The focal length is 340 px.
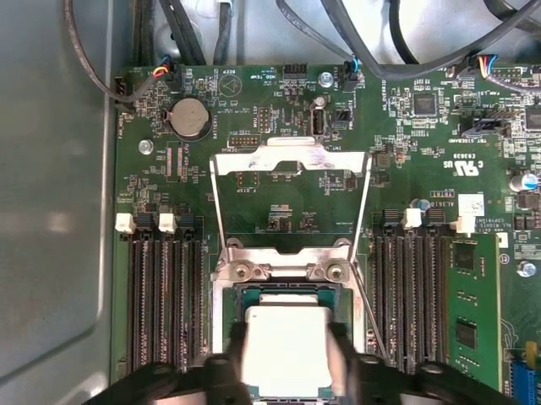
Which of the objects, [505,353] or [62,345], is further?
[505,353]

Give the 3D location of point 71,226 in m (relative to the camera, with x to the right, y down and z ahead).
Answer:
(-0.085, 0.009, 0.143)

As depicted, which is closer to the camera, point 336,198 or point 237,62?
point 336,198

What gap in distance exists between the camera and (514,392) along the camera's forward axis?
164mm

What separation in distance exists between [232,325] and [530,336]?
14.9cm

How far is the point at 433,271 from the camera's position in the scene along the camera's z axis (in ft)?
0.54

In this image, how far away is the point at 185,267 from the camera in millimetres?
170

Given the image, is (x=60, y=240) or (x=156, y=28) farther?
(x=156, y=28)

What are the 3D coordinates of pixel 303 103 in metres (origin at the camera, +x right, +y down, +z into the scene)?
(0.019, -0.054, 0.176)

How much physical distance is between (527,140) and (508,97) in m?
0.03

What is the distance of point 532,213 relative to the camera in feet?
0.56

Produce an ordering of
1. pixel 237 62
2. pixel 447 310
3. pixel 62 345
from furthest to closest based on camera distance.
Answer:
pixel 237 62, pixel 447 310, pixel 62 345

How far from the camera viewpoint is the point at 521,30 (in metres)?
0.18

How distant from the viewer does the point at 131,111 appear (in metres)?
0.18

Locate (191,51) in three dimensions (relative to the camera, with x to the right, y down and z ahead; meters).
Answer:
(-0.044, -0.088, 0.191)

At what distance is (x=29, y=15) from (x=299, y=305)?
15.9 cm

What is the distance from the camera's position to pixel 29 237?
118 millimetres

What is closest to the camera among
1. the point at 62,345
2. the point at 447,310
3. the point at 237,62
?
the point at 62,345

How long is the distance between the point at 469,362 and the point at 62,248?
0.18m

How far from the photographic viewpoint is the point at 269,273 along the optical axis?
0.17 m

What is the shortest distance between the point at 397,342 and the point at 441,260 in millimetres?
46

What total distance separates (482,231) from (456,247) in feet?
0.09

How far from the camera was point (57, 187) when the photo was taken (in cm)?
13.4
